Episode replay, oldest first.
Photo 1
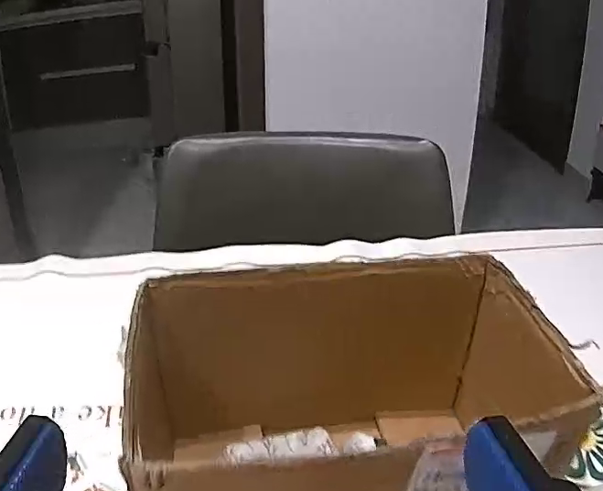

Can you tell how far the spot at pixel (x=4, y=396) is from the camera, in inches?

17.1 inches

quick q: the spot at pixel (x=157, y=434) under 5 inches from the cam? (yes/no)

no

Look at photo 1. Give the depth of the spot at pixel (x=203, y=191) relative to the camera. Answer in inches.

26.7 inches

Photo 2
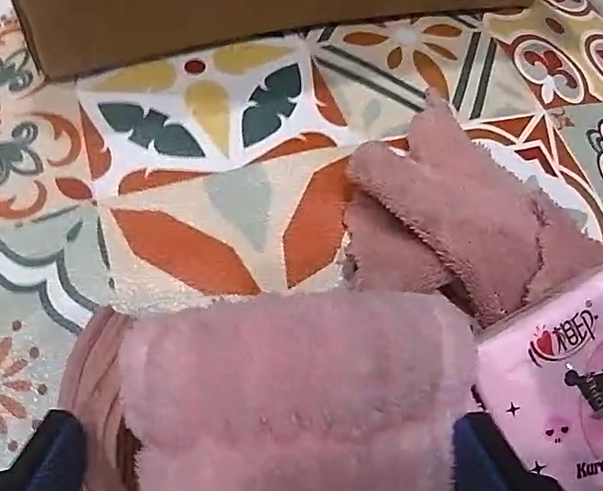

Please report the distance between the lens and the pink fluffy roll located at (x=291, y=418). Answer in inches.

3.4 inches

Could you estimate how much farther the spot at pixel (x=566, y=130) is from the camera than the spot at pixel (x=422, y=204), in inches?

2.2 inches

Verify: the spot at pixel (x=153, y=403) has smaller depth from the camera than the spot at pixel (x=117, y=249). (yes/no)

yes

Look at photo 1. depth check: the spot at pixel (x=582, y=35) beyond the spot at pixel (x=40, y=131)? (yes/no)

no

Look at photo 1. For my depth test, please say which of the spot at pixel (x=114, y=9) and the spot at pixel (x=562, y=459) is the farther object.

the spot at pixel (x=114, y=9)

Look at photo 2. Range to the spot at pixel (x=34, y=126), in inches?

7.1 inches

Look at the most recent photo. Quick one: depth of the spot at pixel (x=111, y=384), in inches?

4.4 inches

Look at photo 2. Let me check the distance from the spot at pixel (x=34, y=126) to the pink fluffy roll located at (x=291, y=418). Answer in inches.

5.8 inches

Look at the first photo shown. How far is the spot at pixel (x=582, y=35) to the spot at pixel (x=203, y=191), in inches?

101.4 inches

